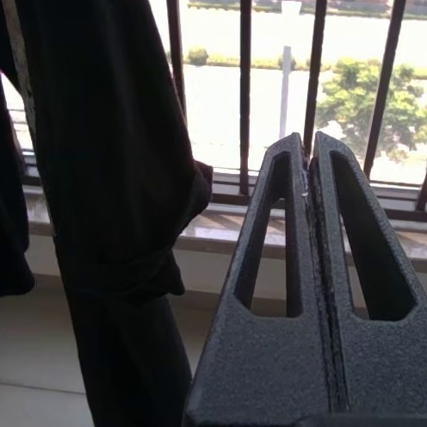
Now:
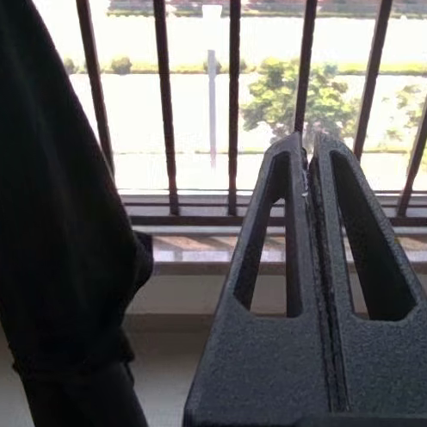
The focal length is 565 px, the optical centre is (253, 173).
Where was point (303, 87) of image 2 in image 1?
[384, 88]
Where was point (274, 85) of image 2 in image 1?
[348, 85]
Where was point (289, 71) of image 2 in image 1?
[365, 72]
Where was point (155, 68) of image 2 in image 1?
[233, 60]
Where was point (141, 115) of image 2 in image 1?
[213, 109]
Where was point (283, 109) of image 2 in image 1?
[355, 110]
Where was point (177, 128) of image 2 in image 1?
[248, 124]
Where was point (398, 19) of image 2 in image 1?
out of view
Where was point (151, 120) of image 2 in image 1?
[222, 115]
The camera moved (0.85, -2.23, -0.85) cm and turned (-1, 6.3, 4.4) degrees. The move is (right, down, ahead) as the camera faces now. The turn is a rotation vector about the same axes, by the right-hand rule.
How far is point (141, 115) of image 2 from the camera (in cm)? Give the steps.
Match in image 1: (213, 109)
Lens distortion: small
With the camera's turn undone = (213, 109) rotated by (1, -6.3, -4.4) degrees = (144, 104)
Disparity in y = 104 - 115 = -11 px
Pixels from centre = 104 - 173 = -69 px
Depth = (focal length * move down - pixels from centre * move ahead) / disparity = (565 * (-2.23) - (-69) * (-0.85)) / (-11) = (-1259.95 - 58.65) / (-11) = -1318.6 / (-11) = 119.9 cm
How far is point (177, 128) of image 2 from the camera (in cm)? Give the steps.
Match in image 1: (248, 124)
Lens distortion: small
With the camera's turn undone = (248, 124) rotated by (1, -6.3, -4.4) degrees = (181, 117)
Disparity in y = 117 - 128 = -11 px
Pixels from centre = 117 - 173 = -56 px
Depth = (focal length * move down - pixels from centre * move ahead) / disparity = (565 * (-2.23) - (-56) * (-0.85)) / (-11) = (-1259.95 - 47.6) / (-11) = -1307.55 / (-11) = 118.9 cm
